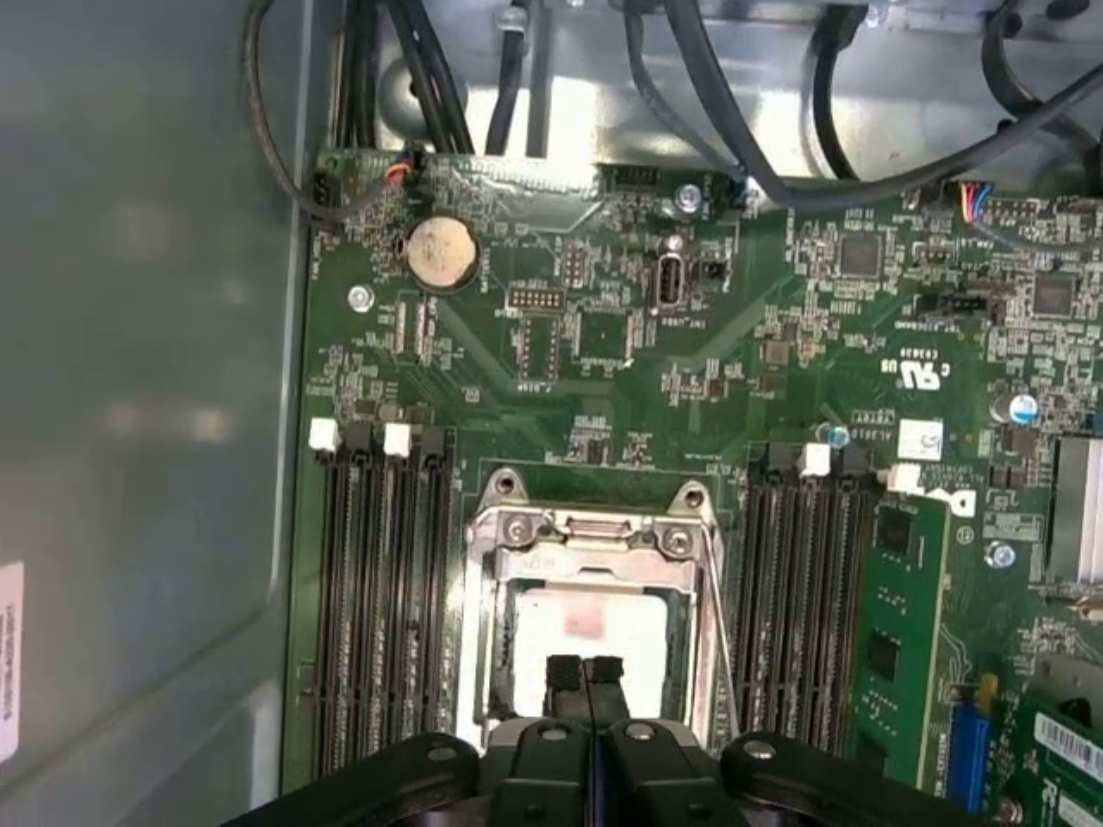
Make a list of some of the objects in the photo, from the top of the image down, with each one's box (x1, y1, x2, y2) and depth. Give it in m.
- black cable: [665, 0, 1103, 210]; 0.147 m
- black cable: [398, 0, 476, 155]; 0.208 m
- black cable: [243, 0, 386, 222]; 0.166 m
- black cable: [484, 0, 527, 155]; 0.214 m
- black cable: [386, 0, 453, 153]; 0.209 m
- black cable: [982, 0, 1103, 195]; 0.187 m
- black cable: [352, 0, 379, 148]; 0.214 m
- black cable: [334, 0, 360, 148]; 0.213 m
- black cable: [624, 2, 743, 177]; 0.213 m
- black cable: [810, 5, 869, 181]; 0.206 m
- green motherboard: [283, 157, 1103, 813]; 0.202 m
- black cable: [969, 219, 1103, 257]; 0.186 m
- black memory slot: [417, 434, 452, 732]; 0.201 m
- black memory slot: [350, 448, 383, 758]; 0.204 m
- black memory slot: [315, 457, 350, 777]; 0.203 m
- black memory slot: [389, 458, 422, 743]; 0.204 m
- black memory slot: [374, 458, 405, 746]; 0.202 m
- blue connector: [946, 703, 991, 813]; 0.197 m

